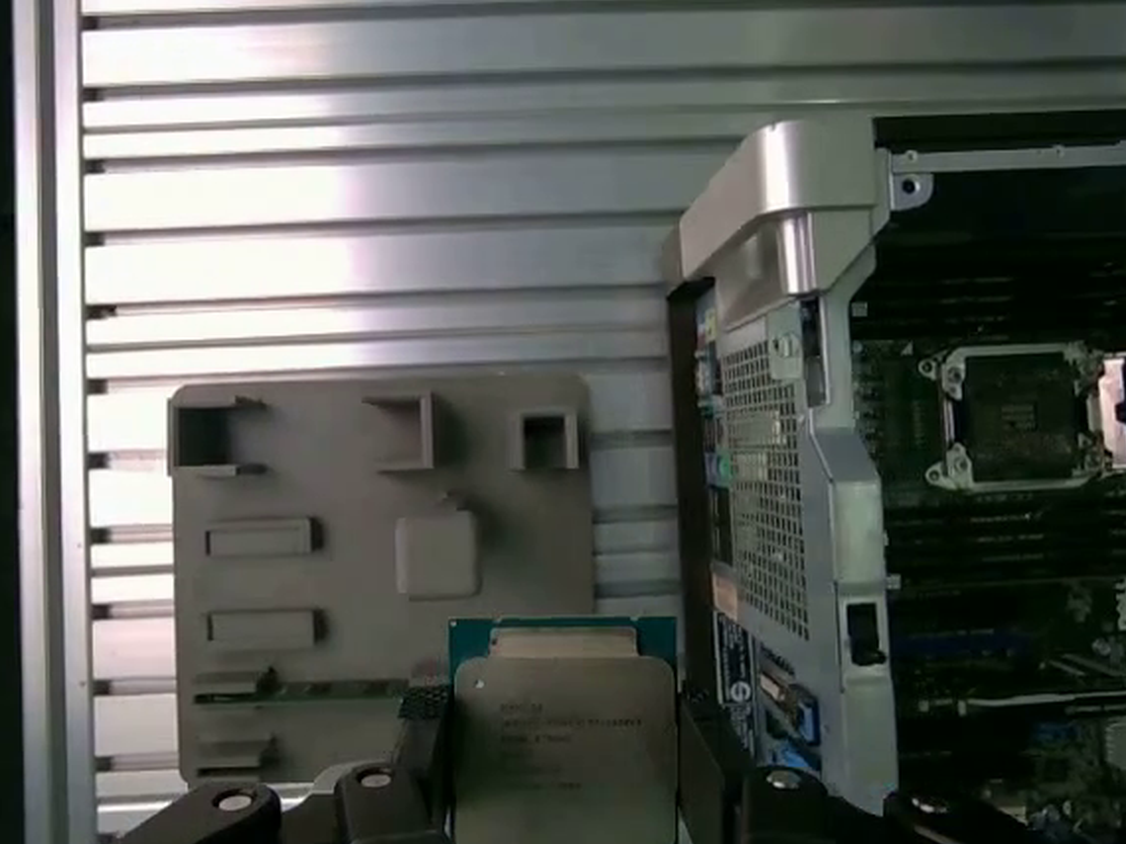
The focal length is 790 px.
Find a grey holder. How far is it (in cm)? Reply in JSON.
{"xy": [324, 584], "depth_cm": 40.8}
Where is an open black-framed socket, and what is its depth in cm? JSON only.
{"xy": [1024, 414], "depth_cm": 40.3}
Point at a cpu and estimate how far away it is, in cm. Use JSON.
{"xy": [560, 756], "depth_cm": 14.9}
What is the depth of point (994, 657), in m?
0.37
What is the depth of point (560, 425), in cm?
39.2
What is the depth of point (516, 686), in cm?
15.0
